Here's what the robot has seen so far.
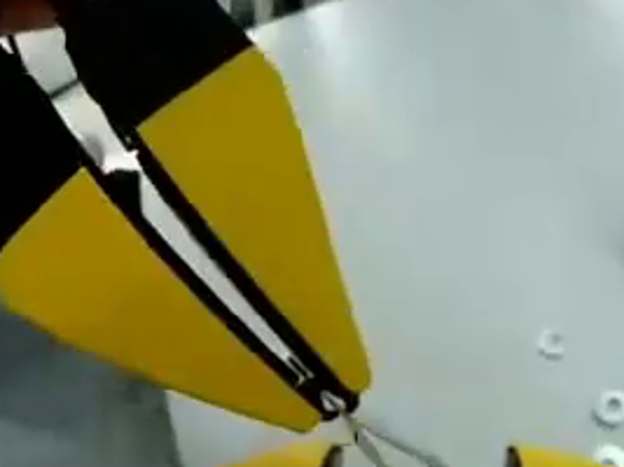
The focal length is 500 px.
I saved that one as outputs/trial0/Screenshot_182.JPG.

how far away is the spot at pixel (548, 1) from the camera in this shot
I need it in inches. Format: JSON {"value_in": 18.9}
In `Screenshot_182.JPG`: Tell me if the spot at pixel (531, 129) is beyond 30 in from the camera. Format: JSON {"value": false}
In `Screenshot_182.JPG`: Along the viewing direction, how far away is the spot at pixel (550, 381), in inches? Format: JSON {"value_in": 6.9}
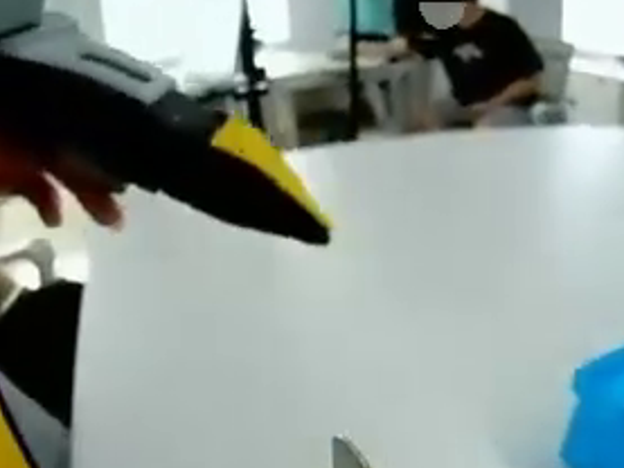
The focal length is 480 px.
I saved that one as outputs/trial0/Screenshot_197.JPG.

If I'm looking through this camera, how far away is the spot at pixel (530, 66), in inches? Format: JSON {"value_in": 73.2}
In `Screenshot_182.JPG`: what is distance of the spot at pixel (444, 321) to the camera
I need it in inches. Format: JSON {"value_in": 8.5}
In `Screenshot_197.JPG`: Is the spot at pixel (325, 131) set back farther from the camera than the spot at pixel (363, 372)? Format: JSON {"value": true}
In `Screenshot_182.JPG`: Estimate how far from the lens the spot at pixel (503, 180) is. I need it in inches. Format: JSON {"value_in": 10.7}
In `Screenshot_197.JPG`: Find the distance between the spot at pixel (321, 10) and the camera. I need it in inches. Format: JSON {"value_in": 160.5}
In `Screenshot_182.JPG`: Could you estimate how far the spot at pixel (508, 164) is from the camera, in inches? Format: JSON {"value_in": 11.1}
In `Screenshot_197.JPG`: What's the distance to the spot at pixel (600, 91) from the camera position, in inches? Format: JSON {"value_in": 102.8}
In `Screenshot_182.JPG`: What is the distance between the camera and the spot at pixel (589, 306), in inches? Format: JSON {"value_in": 7.6}
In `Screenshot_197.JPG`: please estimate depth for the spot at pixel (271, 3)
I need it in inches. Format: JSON {"value_in": 154.1}
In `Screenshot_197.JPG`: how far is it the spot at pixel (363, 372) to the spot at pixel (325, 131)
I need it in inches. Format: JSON {"value_in": 96.4}
